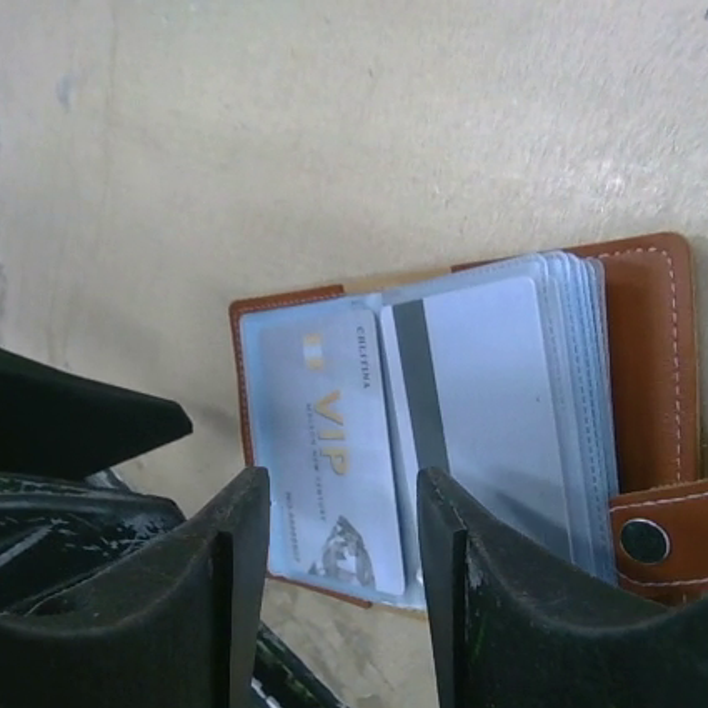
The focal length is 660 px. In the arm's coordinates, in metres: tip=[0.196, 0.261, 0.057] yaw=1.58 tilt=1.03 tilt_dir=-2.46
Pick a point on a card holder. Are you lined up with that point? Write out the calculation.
Card holder: pixel (700, 512)
Spot straight below the gripper: (428, 456)
Gap right in the picture ≈ 0.067 m
Gap up in the picture ≈ 0.001 m
Picture right, in the arm's axes = (cos(yaw), sin(yaw)) = (cos(1.58), sin(1.58)) = (-0.009, 1.000)
Picture up, in the arm's axes = (-sin(yaw), cos(yaw)) = (-1.000, -0.009)
Move = gap right * picture right + gap up * picture up = 0.067 * (-0.009, 1.000) + 0.001 * (-1.000, -0.009) = (-0.002, 0.067) m
Target = tip + move = (0.196, 0.261) + (-0.002, 0.067) = (0.194, 0.328) m
Length of the move = sqrt((-0.002)^2 + 0.067^2) = 0.067 m
Lined up (within 0.02 m)? 0.067 >= 0.02, so no
